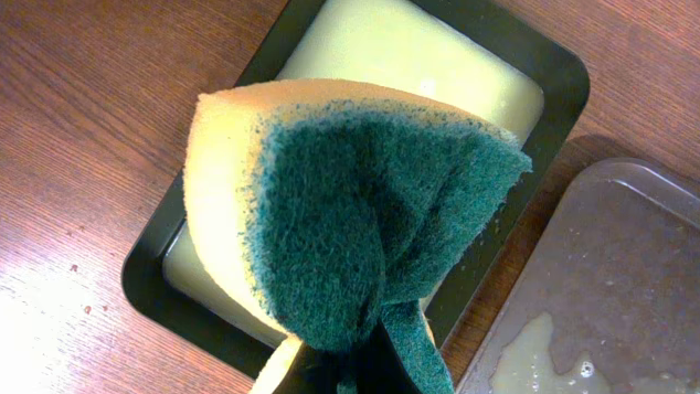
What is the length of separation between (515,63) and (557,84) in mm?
32

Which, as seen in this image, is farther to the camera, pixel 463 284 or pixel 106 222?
pixel 106 222

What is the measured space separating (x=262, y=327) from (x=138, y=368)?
9.2cm

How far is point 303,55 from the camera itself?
25.3cm

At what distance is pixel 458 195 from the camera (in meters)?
0.079

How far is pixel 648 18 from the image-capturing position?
0.270 meters

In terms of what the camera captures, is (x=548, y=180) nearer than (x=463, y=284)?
No

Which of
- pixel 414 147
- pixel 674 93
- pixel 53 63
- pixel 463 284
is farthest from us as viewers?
pixel 674 93

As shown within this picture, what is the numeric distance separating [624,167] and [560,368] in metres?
0.156

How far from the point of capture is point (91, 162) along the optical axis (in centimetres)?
24.7

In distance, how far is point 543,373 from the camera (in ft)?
0.855

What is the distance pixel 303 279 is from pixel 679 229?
1.073 feet

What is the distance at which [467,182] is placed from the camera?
0.078 metres

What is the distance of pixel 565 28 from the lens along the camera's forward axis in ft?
0.875

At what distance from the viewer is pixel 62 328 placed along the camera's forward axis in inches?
9.66

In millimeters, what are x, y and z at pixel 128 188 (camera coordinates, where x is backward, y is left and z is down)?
(-249, 154, -6)

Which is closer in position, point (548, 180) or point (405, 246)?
point (405, 246)

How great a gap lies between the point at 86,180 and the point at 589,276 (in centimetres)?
36.8

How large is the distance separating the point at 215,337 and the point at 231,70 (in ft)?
0.593

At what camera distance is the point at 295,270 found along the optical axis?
0.218 ft

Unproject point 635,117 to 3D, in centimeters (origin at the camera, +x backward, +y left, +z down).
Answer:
(-26.8, -21.7, -6.0)

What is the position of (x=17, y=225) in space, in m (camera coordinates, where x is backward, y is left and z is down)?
(-0.244, 0.228, 0.020)

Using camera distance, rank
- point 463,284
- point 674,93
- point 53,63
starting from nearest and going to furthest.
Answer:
point 463,284 < point 53,63 < point 674,93
